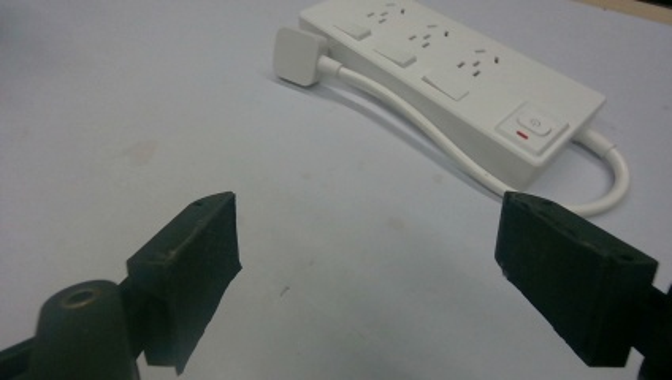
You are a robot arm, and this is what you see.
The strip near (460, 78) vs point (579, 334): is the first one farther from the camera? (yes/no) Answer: Yes.
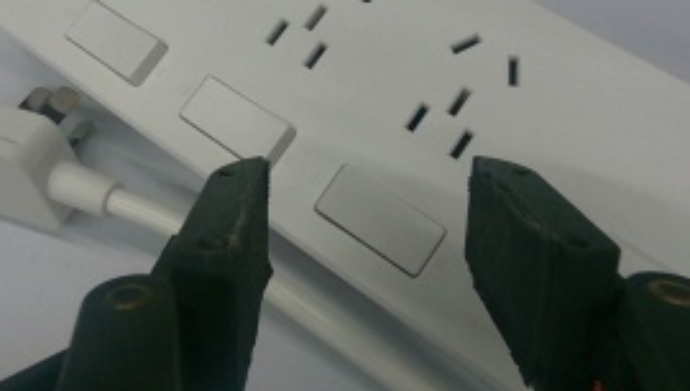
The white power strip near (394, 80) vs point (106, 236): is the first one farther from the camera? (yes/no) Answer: No.
